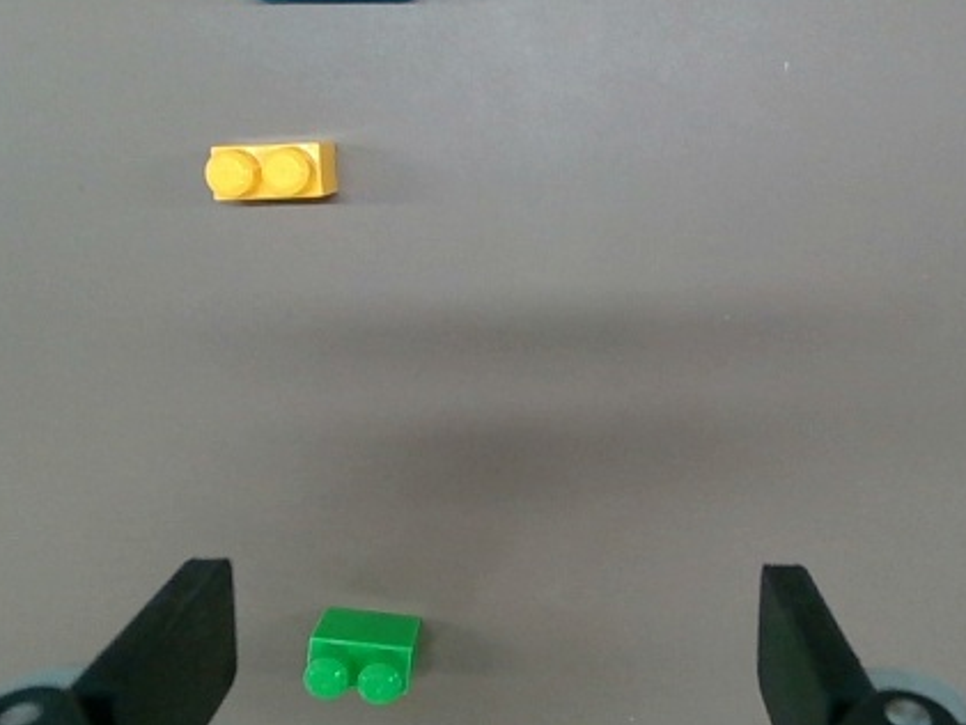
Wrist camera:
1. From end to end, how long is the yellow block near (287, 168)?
7cm
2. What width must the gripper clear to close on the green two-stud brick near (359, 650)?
6cm
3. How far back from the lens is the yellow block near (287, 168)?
50cm
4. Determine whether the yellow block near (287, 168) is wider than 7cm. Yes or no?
no
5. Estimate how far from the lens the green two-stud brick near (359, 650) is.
54cm
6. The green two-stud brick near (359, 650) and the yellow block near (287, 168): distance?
29cm
